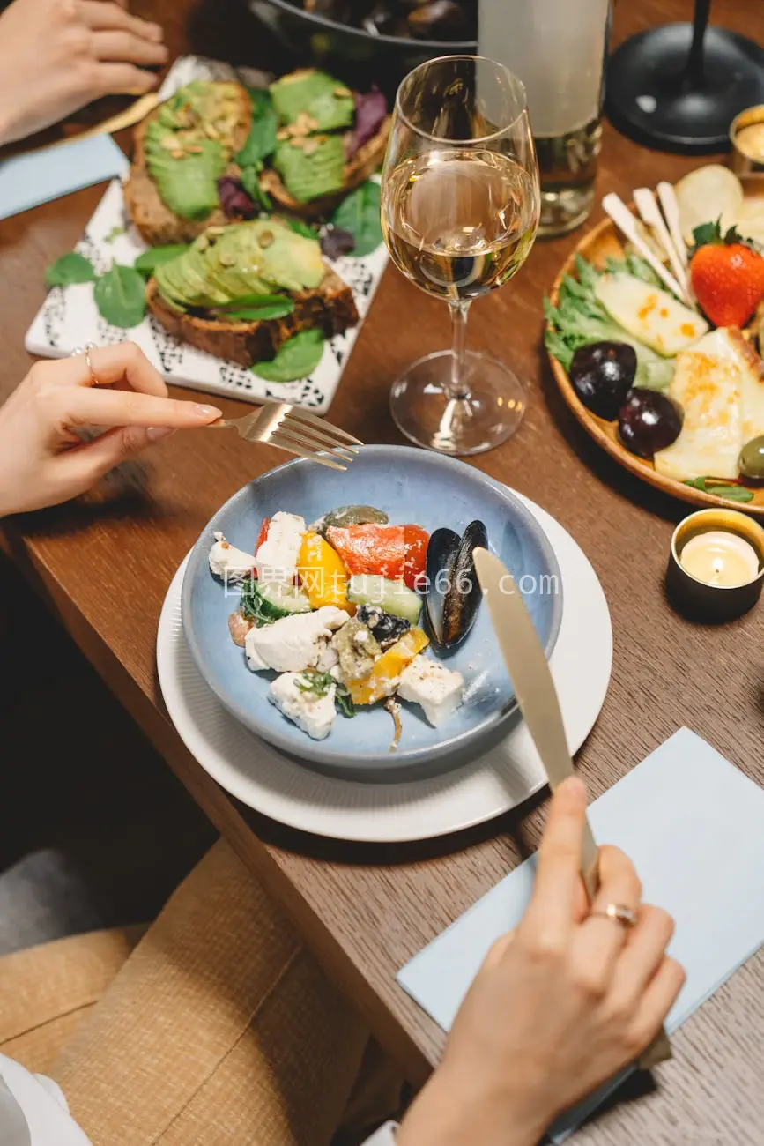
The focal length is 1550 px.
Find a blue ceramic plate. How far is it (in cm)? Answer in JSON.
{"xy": [402, 504], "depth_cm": 83.9}
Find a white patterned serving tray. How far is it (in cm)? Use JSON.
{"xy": [152, 338], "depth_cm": 97.7}
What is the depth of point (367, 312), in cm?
98.3
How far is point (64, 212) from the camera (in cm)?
105.2
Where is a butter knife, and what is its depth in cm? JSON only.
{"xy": [541, 710], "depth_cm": 71.2}
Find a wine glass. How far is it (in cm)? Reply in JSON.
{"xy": [461, 239], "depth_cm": 82.6}
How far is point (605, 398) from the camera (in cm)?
88.3
